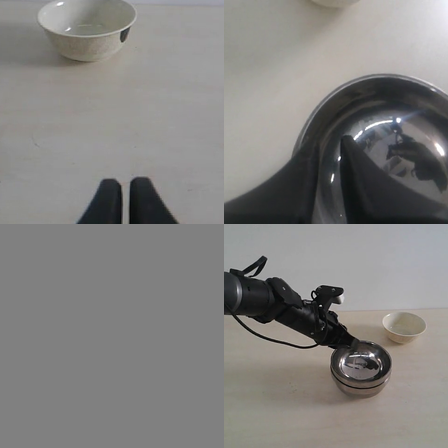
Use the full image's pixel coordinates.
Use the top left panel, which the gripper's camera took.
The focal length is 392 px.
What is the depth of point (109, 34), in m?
0.465
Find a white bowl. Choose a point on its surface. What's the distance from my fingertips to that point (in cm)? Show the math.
Where the fingertips would meet: pixel (126, 205), depth ≈ 12.0 cm
White bowl: pixel (87, 25), depth ≈ 56.1 cm
Forward = object depth − fingertip depth = 56.1 − 12.0 = 44.1 cm
Right of the fingertips ≈ -5.9 cm
Down from the fingertips ≈ -13.8 cm
Distance = √(forward² + right² + down²) = √(44.1² + (-5.9)² + (-13.8)²) = 46.6 cm
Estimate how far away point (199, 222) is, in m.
0.306
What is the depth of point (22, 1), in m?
0.671
